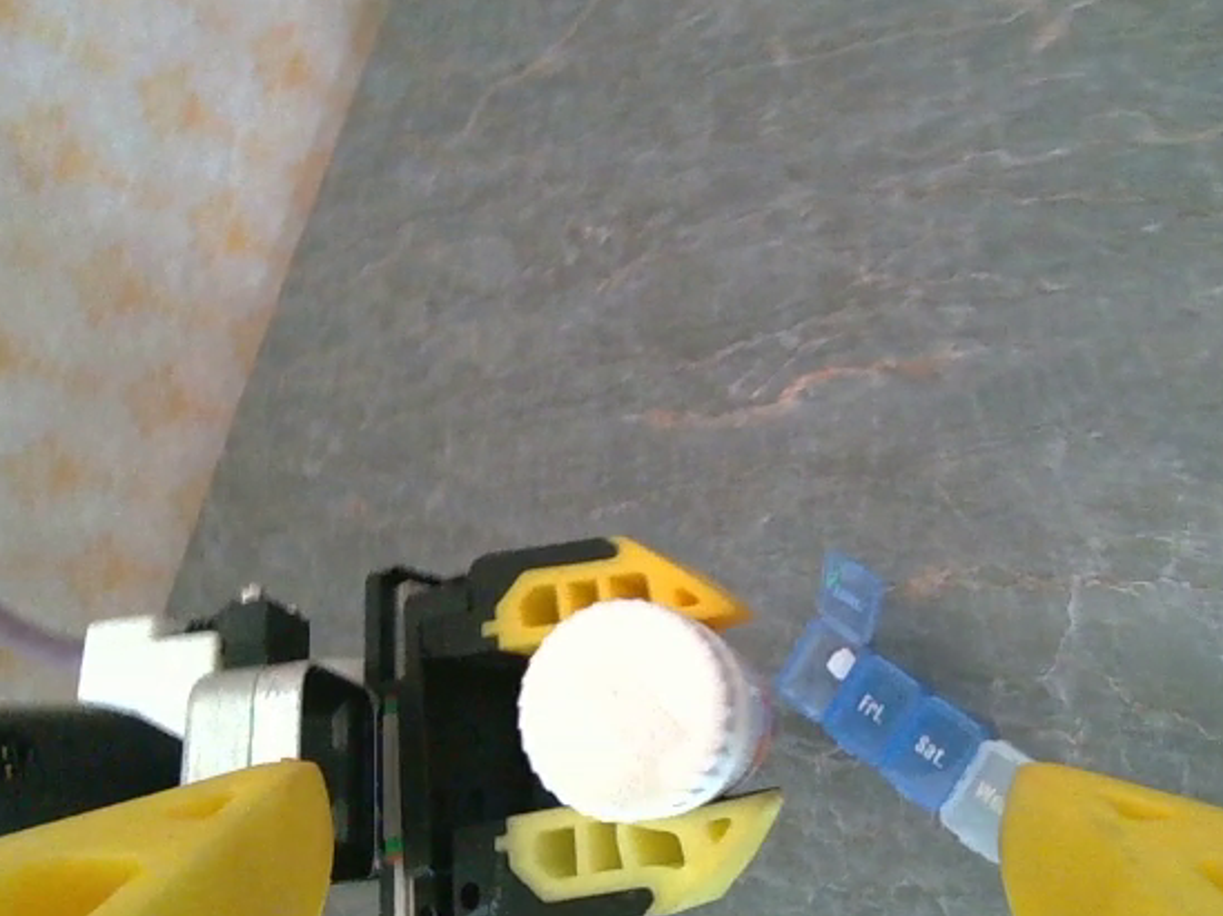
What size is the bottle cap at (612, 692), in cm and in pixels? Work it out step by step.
Physical size ~ 4.5 cm
Edge pixels: (550, 630), (717, 797)
Size in the image = sqrt((717 - 550)**2 + (797 - 630)**2) = 236 px
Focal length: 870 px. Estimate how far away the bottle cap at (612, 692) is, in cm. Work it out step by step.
Depth = focal length * physical size / size in the image = 870 * 4.5 / 236 = 16.6 cm
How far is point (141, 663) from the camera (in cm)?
18.0
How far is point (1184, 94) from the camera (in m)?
0.362
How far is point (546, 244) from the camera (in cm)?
53.7
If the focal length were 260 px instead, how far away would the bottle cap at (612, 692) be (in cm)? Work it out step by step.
Depth = focal length * physical size / size in the image = 260 * 4.5 / 236 = 5.0 cm
